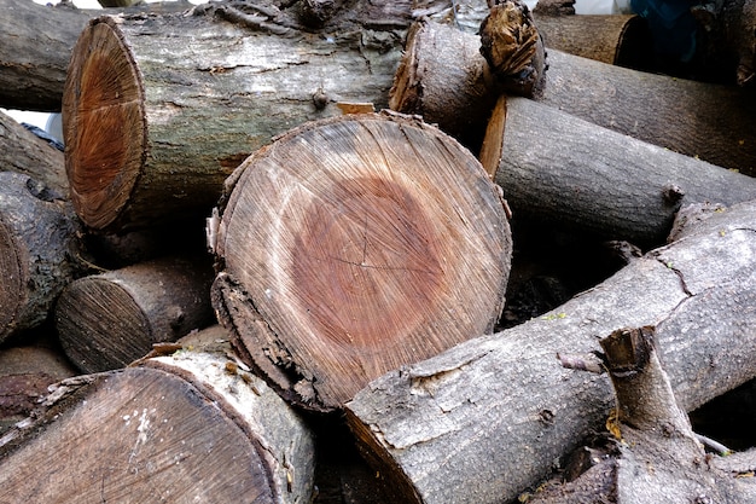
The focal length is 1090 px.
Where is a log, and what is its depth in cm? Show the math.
Location: (356, 253)
Edge pixels: (228, 328), (489, 180)
Size in pixels = √((489 - 228)² + (328 - 180)²) = 300 px
Actual size ≈ 30.0 cm
Depth = focal length · actual size / size in pixels = 1090 · 30.0 / 300 = 109.0 cm
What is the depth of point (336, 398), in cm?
104.4
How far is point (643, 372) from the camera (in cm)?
100.0
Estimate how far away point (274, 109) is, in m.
1.278
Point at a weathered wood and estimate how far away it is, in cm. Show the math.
Location: (193, 122)
Edge pixels: (68, 151), (399, 40)
Size in pixels = √((399 - 68)² + (151 - 40)²) = 349 px
Actual size ≈ 40.0 cm
Depth = focal length · actual size / size in pixels = 1090 · 40.0 / 349 = 124.9 cm
